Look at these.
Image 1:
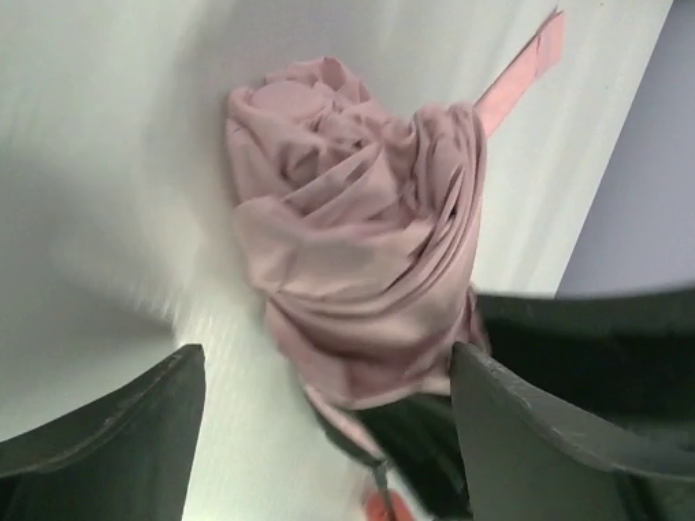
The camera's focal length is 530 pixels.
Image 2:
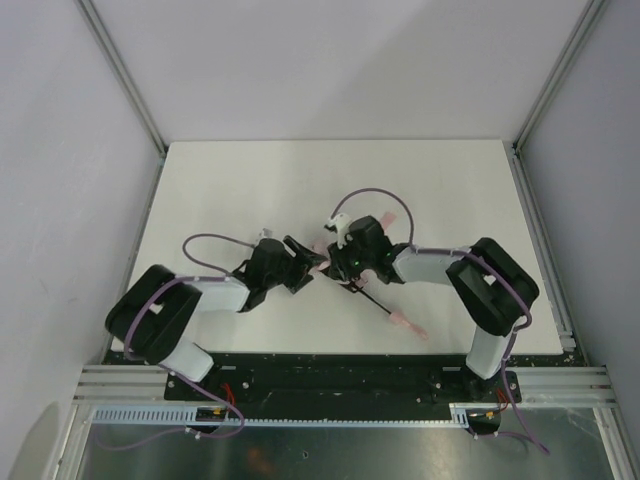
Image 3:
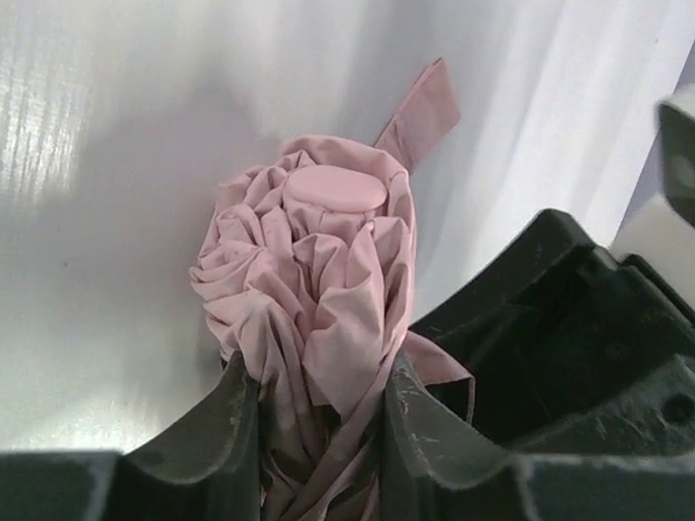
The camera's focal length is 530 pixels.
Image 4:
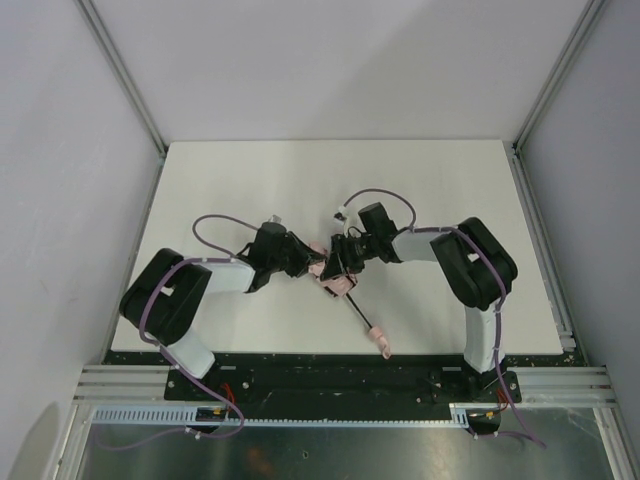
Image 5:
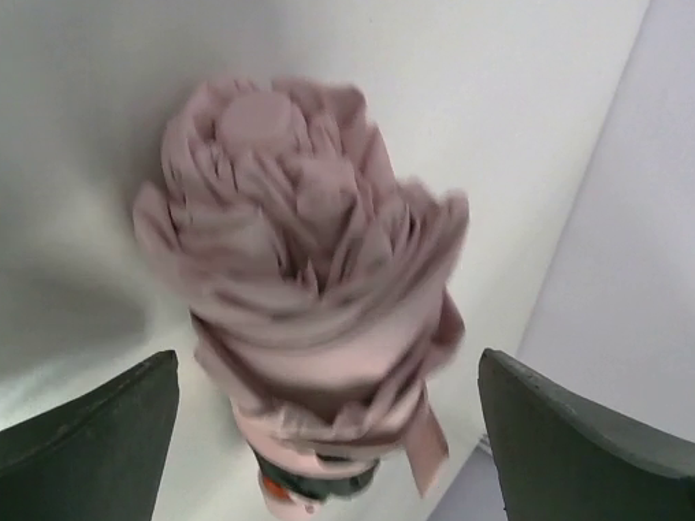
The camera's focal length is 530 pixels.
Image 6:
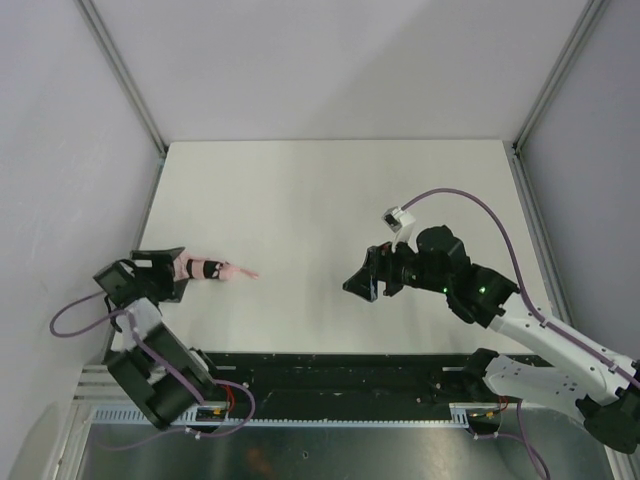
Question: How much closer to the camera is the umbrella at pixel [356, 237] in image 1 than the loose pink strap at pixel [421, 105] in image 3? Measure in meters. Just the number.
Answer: 0.060

